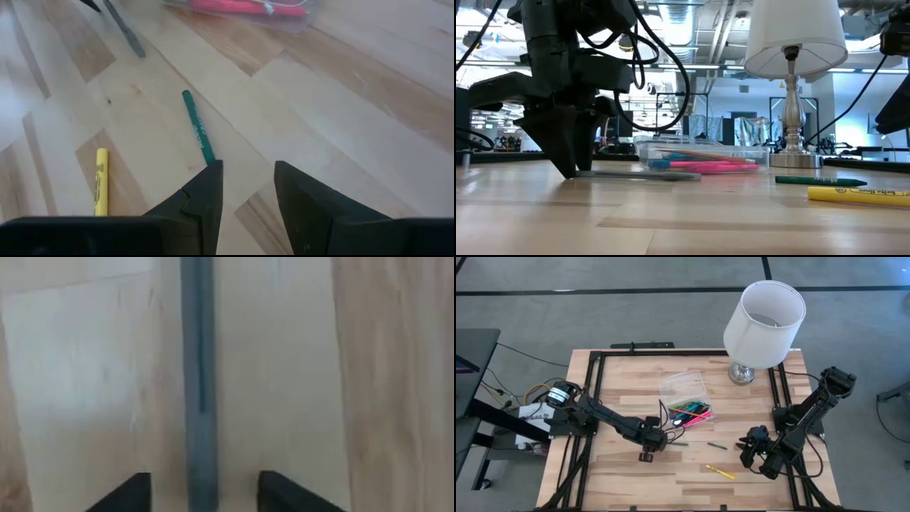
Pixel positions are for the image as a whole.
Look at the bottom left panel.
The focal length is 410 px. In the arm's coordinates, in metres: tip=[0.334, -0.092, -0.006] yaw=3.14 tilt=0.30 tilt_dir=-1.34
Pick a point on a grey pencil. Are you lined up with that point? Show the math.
Grey pencil: pixel (195, 341)
Where the gripper would land: (208, 492)
Offset right in the image ≈ -0.003 m
Offset up in the image ≈ 0.040 m
Image right, in the arm's axes = (cos(yaw), sin(yaw)) = (cos(3.14), sin(3.14)) = (-1.000, 0.002)
Image up, in the arm's axes = (-sin(yaw), cos(yaw)) = (-0.002, -1.000)
Move = offset right * image right + offset up * image up = -0.003 * (-1.000, 0.002) + 0.040 * (-0.002, -1.000) = (0.003, -0.040) m
Goal = tip + move = (0.334, -0.092) + (0.003, -0.040) = (0.337, -0.132) m
Length of the move = sqrt(0.003^2 + (-0.040)^2) = 0.040 m
Lined up (within 0.02 m)? 0.040 >= 0.02, so no
